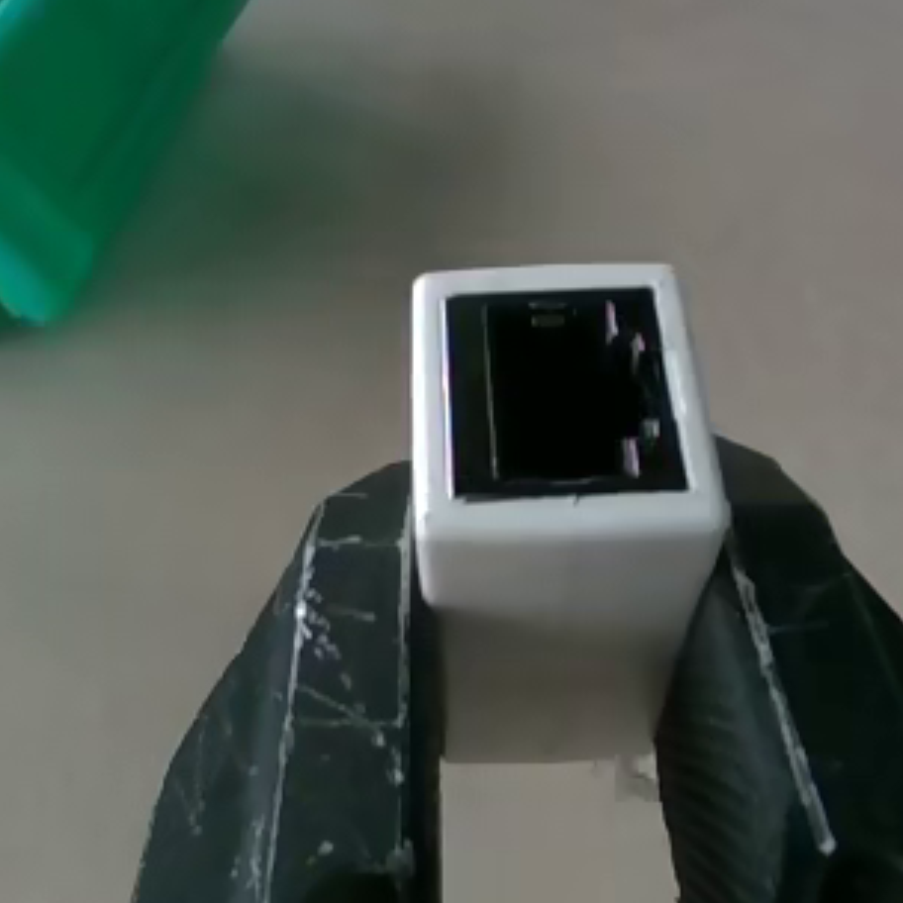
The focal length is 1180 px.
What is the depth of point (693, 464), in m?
0.07
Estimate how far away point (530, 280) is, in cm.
8.2
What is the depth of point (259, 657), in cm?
6.8
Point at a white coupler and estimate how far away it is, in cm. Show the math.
Location: (551, 423)
Opposite edges: (561, 265), (578, 755)
Span in the image = √((578 - 561)² + (755 - 265)²) = 490 px
Actual span ≈ 3.5 cm
Depth = focal length × actual span / span in the image = 1180 × 3.5 / 490 = 8.4 cm
